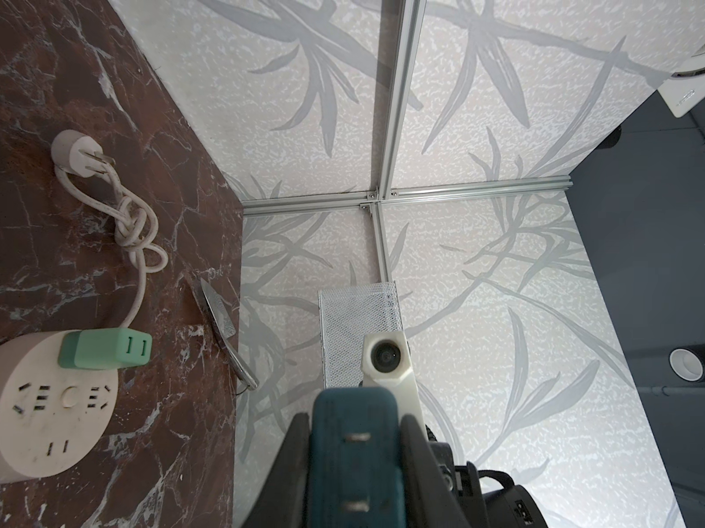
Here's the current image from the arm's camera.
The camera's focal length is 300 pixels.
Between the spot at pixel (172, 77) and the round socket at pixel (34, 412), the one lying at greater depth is the spot at pixel (172, 77).
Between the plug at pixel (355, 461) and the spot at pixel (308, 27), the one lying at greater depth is the spot at pixel (308, 27).
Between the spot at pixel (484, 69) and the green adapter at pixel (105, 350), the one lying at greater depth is the spot at pixel (484, 69).
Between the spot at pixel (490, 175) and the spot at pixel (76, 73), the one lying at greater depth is the spot at pixel (490, 175).
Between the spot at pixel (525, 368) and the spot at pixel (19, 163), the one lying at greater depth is the spot at pixel (525, 368).
